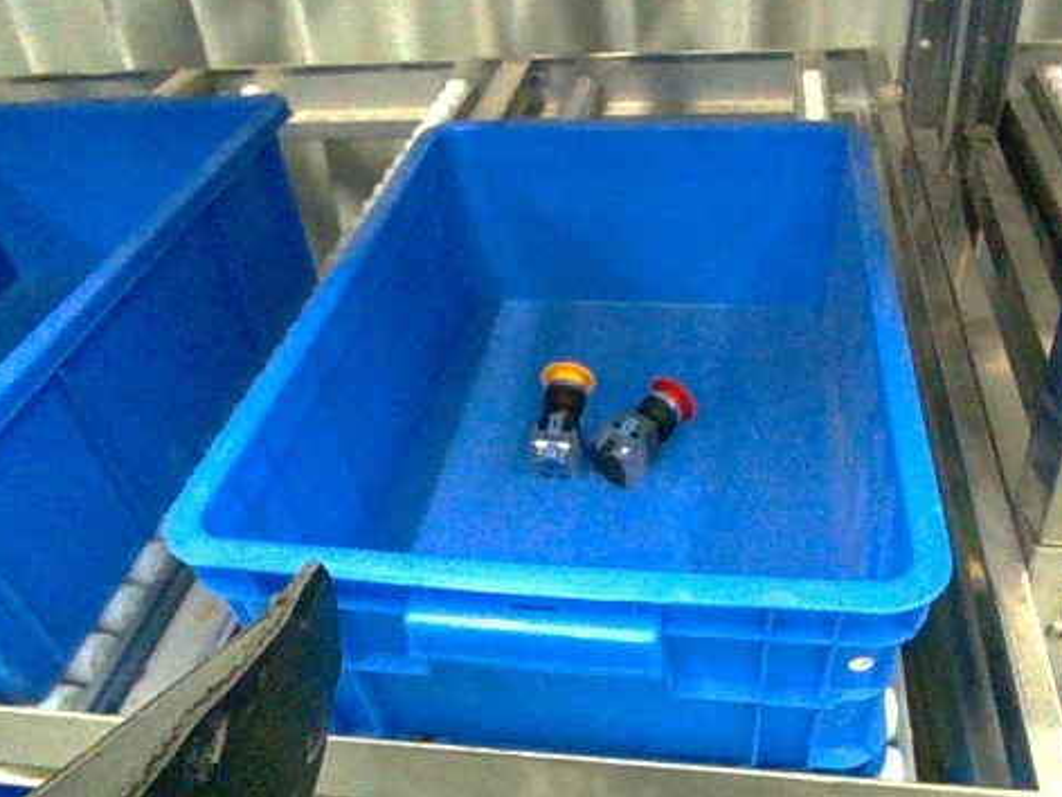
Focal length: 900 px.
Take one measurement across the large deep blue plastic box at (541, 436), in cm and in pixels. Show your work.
Real size ≈ 31.5 cm
Opposite edges: (229, 424), (929, 451)
Apparent size = √((929 − 229)² + (451 − 424)²) = 701 px
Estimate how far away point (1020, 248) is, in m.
0.803
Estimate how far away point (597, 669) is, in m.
0.359
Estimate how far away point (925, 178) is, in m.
0.910
